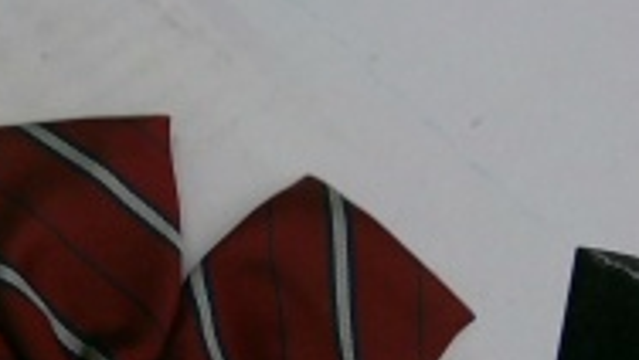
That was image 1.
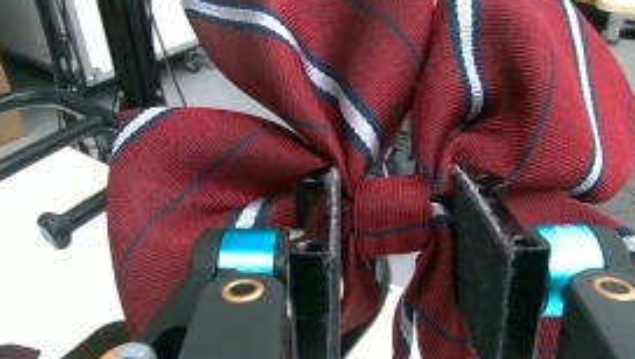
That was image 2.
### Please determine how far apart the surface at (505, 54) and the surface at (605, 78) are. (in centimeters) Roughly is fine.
3 centimeters

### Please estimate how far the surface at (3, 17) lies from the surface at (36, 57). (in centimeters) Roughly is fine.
18 centimeters

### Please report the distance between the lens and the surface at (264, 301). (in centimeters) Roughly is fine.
7 centimeters

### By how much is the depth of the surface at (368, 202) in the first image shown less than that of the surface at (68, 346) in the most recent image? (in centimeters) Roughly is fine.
12 centimeters

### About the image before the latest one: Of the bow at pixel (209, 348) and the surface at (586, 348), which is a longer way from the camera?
The bow at pixel (209, 348)

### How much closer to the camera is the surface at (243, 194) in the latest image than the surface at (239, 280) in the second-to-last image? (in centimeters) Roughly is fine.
8 centimeters

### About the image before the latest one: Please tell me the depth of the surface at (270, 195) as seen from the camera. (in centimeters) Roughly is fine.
21 centimeters

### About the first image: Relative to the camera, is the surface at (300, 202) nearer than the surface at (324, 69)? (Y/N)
Y

